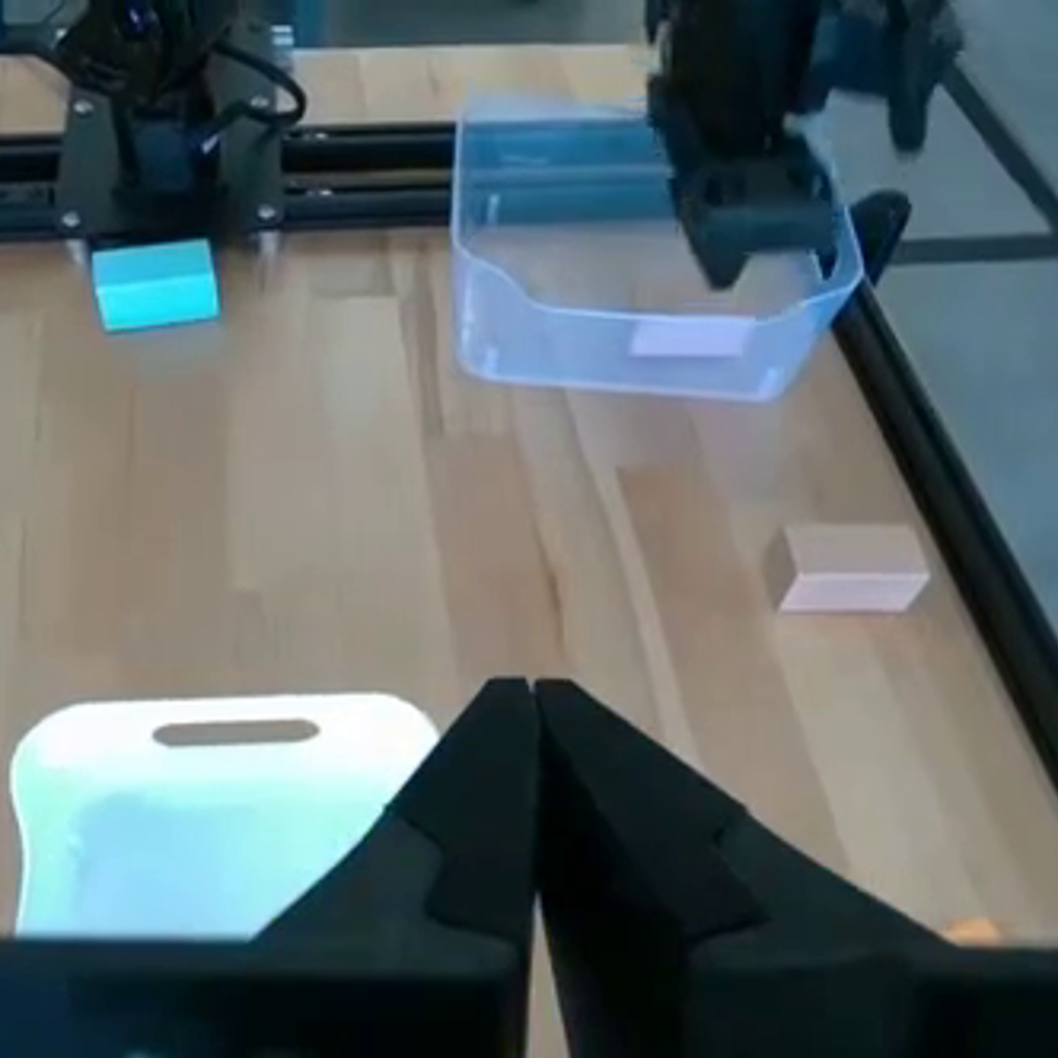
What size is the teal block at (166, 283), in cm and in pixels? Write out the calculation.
Actual span ≈ 6.1 cm
Edge pixels: (98, 293), (214, 277)
Span in pixels = √((214 − 98)² + (293 − 277)²) = 117 px
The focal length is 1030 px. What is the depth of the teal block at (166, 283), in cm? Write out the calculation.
Depth = focal length × actual span ÷ span in pixels = 1030 × 6.1 ÷ 117 = 53.7 cm
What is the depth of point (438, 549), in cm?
48.6
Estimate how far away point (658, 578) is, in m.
0.483
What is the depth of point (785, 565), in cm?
46.8
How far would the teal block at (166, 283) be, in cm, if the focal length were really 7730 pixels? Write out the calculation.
Depth = focal length × actual span ÷ span in pixels = 7730 × 6.1 ÷ 117 = 403.0 cm
